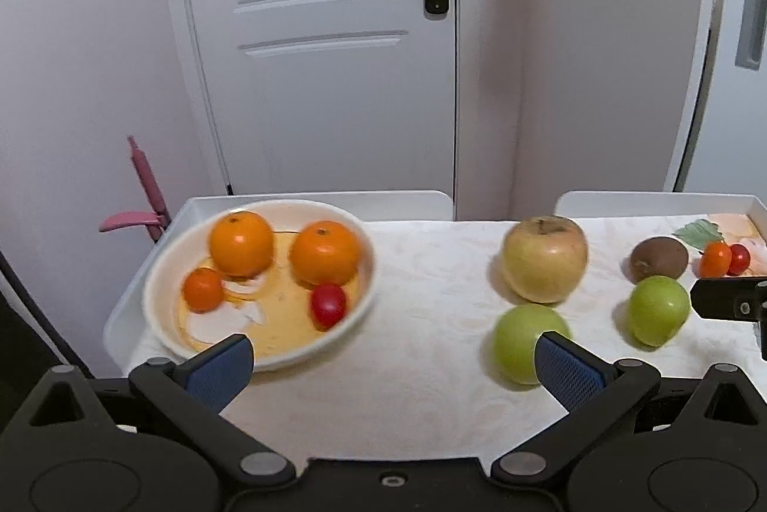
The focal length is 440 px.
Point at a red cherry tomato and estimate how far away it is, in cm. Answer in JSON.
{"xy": [328, 305], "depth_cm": 32.0}
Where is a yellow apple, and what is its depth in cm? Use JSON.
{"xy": [544, 258], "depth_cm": 31.7}
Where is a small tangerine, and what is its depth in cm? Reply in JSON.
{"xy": [203, 289], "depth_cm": 33.2}
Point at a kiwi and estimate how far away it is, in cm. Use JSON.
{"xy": [658, 260], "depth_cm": 33.7}
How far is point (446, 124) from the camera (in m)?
1.30
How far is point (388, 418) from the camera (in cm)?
27.3
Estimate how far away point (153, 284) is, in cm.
33.2
